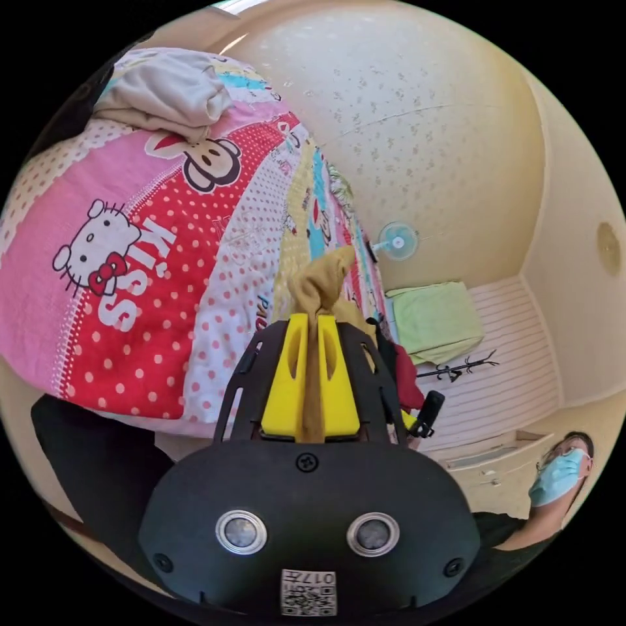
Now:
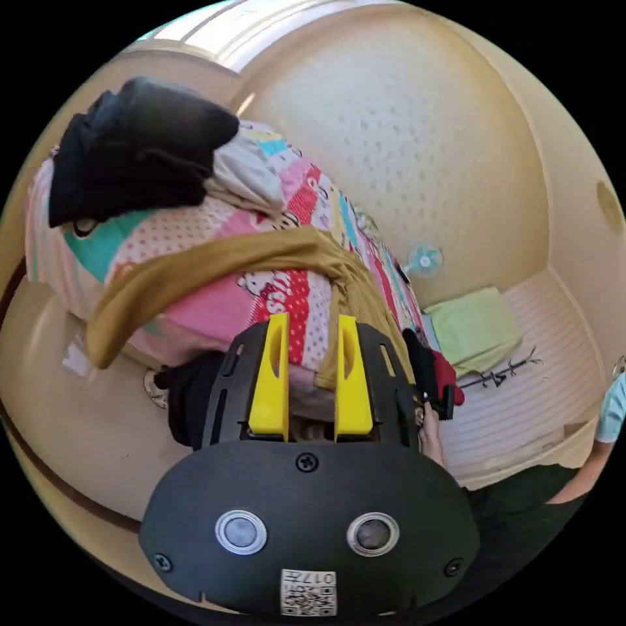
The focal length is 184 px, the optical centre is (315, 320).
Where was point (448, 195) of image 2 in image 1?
[439, 179]
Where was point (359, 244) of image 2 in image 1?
[328, 207]
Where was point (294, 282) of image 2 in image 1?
[181, 247]
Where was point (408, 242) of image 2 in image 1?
[383, 219]
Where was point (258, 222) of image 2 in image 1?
[159, 147]
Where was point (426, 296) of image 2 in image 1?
[392, 279]
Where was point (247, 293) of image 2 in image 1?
[64, 285]
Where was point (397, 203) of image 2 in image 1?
[380, 173]
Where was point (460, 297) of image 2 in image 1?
[426, 285]
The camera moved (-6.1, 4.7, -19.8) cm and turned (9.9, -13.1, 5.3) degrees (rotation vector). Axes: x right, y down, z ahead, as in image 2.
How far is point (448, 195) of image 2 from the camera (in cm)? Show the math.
In image 1: (439, 179)
Lens distortion: too large to triangulate
Depth ~ 126.7 cm
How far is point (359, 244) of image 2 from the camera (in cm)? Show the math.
In image 1: (328, 207)
Lens distortion: too large to triangulate
Depth ~ 103.2 cm
